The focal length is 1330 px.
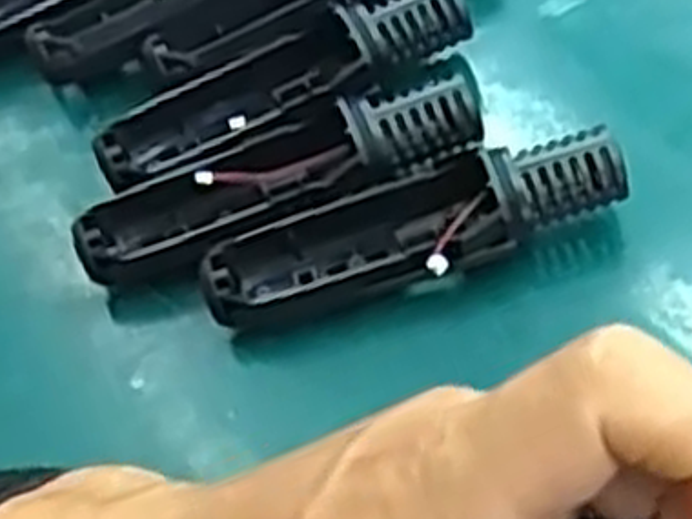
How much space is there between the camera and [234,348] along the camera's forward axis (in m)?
0.395

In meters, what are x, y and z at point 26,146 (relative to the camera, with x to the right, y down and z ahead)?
(-0.103, -0.037, 0.445)

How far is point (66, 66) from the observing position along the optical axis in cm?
44.3

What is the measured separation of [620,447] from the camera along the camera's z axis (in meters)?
0.217

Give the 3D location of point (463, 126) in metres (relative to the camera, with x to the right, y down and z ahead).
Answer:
(0.035, -0.040, 0.399)

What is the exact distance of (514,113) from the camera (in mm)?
425

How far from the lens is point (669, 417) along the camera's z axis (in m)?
0.213

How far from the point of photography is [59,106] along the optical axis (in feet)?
1.501

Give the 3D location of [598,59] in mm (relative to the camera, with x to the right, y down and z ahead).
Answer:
(82, -66, 428)

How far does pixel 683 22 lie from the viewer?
1.404ft

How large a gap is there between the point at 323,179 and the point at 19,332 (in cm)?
10.1

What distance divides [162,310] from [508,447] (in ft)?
0.659

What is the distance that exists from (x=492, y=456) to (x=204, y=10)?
0.256m

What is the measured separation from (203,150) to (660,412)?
0.751 ft

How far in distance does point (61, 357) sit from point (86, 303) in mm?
17

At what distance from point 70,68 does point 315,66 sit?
8.4 cm

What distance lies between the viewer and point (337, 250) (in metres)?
0.395

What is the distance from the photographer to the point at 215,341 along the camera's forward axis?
399 mm
